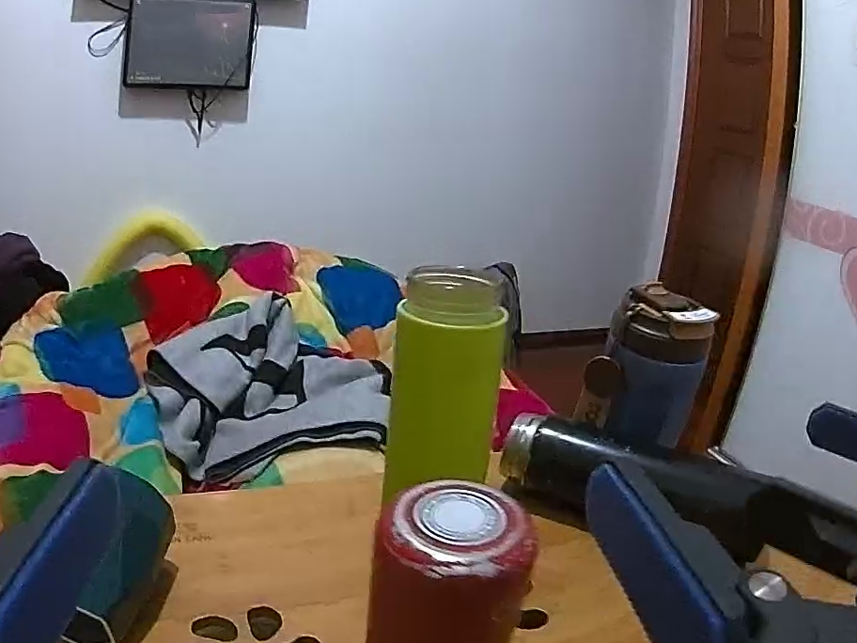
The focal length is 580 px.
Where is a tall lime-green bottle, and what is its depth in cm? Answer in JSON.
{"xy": [450, 318], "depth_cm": 29.8}
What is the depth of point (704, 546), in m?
0.078
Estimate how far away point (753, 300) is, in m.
1.366
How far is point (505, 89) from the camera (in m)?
2.097
